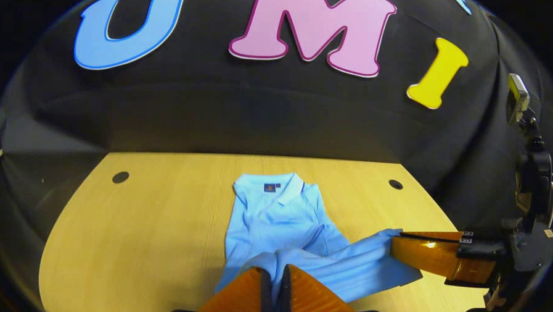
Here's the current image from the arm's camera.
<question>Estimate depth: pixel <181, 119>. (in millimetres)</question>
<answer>~449 mm</answer>
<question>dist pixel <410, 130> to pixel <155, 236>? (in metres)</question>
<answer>~0.787 m</answer>
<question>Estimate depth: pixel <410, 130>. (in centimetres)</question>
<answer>~56.8 cm</answer>
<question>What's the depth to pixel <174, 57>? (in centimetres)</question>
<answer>~31.9 cm</answer>
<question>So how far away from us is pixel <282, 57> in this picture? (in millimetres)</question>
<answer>~369 mm</answer>
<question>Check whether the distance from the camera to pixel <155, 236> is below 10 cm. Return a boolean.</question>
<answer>False</answer>
